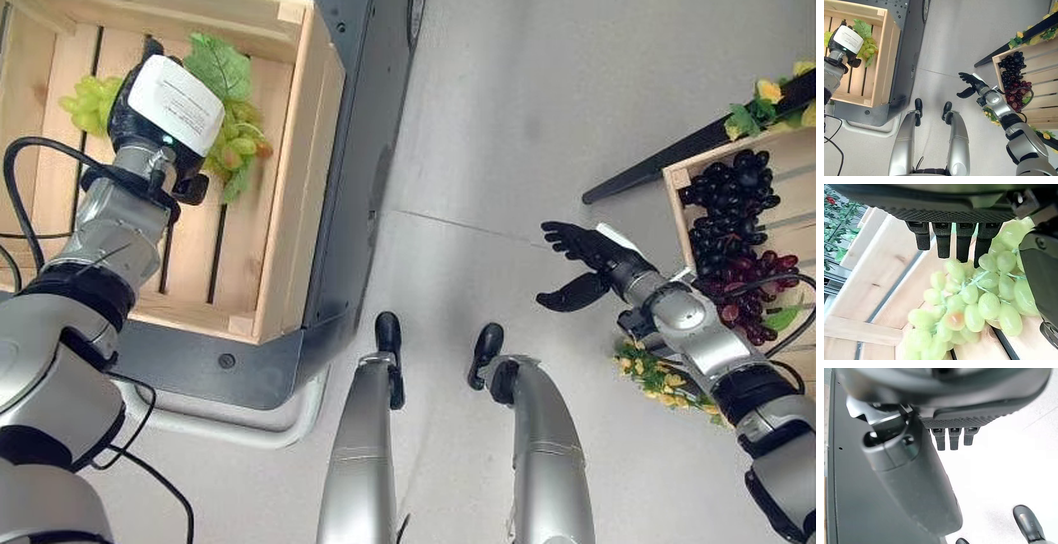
Relative to the camera, is the spot at [996, 199] nearer than the spot at [878, 257]? Answer: yes
What distance is the spot at [1010, 257] from the camera at? No need to be exact. Answer: around 5 inches
How far away does the spot at [831, 313] sit from the point where this was shot? No need to be exact. Answer: around 11 inches
How far away does the spot at [849, 288] sit from the point where this was shot? No need to be exact. Answer: around 11 inches
depth of the spot at [901, 284]
No need to be exact. Answer: around 11 inches
